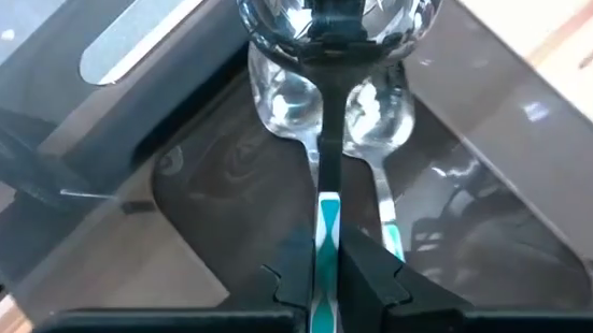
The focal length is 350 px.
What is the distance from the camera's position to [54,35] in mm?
169

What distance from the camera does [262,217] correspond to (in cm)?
15.4

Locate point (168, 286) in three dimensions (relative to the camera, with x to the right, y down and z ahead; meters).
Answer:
(-0.057, 0.053, 0.152)

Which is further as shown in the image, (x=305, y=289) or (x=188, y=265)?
(x=188, y=265)

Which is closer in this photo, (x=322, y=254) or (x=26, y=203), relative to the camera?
(x=322, y=254)

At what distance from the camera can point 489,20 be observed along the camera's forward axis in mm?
155

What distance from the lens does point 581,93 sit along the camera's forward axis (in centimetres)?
14.8

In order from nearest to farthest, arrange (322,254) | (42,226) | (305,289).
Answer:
(305,289)
(322,254)
(42,226)

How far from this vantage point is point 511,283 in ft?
0.468

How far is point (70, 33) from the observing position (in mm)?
168

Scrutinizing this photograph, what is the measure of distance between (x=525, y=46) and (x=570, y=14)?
0.91 inches

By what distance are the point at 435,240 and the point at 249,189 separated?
8.3cm

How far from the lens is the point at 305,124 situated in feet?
0.472

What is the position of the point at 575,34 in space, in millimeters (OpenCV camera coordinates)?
(119, -56, 151)

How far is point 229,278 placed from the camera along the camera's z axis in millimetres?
153

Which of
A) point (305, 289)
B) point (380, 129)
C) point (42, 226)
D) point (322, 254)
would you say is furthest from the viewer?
point (42, 226)

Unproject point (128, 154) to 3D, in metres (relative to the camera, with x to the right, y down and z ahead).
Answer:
(-0.077, -0.006, 0.159)

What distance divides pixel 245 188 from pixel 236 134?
0.025 metres

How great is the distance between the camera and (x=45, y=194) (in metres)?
0.160

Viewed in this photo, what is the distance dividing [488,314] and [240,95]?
0.461ft

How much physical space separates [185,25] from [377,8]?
0.336ft

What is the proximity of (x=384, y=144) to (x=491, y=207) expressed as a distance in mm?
54

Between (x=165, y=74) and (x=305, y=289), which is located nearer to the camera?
(x=305, y=289)
